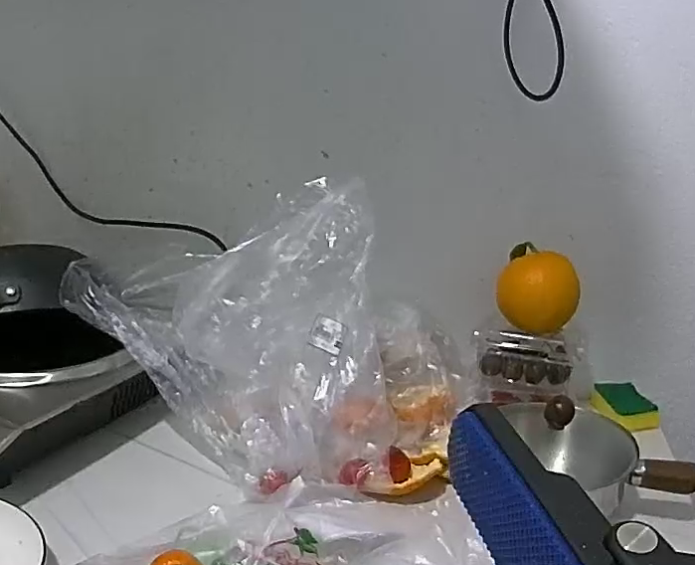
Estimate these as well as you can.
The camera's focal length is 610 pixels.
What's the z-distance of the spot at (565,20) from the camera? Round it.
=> 69 centimetres
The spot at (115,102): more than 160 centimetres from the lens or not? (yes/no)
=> No
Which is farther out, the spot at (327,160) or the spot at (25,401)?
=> The spot at (327,160)
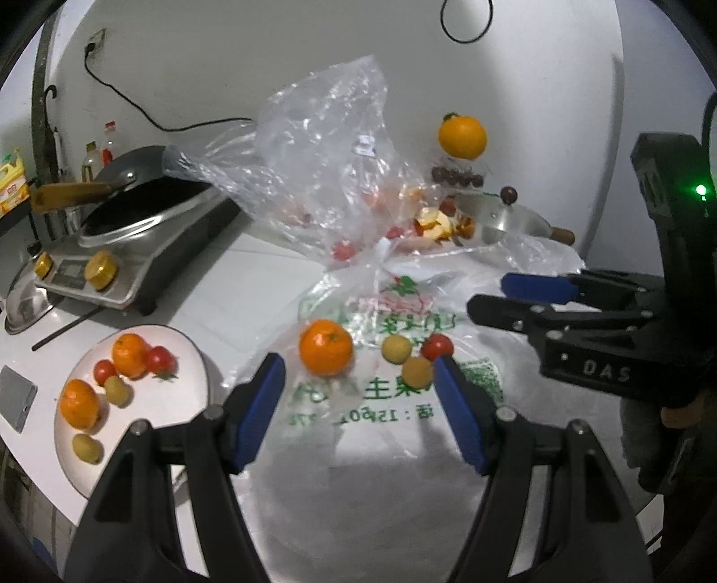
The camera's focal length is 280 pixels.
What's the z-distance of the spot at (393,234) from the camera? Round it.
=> 36 centimetres
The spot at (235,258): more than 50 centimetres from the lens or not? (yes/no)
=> No
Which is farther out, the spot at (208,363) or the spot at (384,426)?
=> The spot at (208,363)
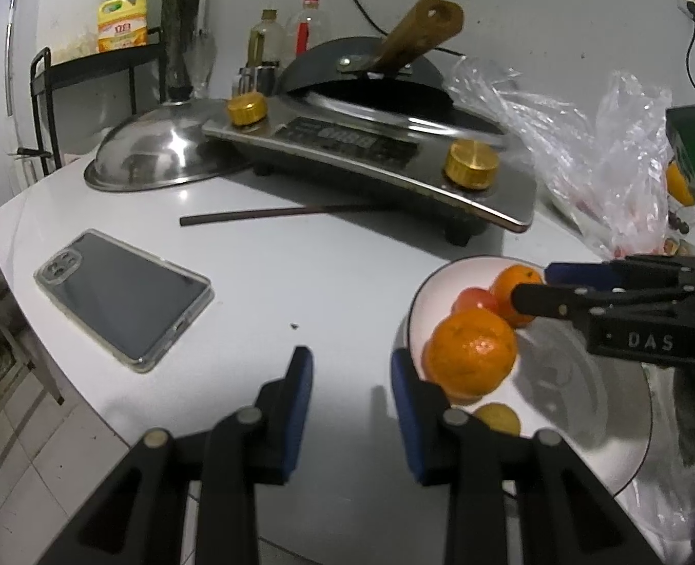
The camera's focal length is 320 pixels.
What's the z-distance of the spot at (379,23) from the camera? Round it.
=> 50 centimetres
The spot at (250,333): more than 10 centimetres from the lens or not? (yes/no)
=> Yes
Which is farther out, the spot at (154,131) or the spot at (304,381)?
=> The spot at (154,131)
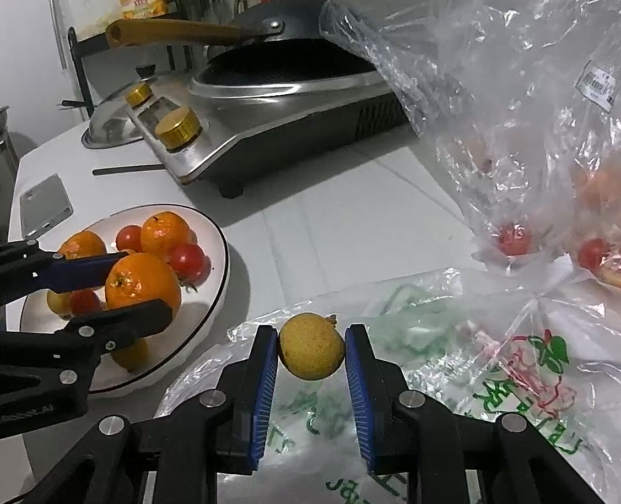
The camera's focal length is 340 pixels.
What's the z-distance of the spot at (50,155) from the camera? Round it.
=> 53 centimetres
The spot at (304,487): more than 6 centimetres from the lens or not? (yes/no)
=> Yes
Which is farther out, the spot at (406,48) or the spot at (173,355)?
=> The spot at (406,48)
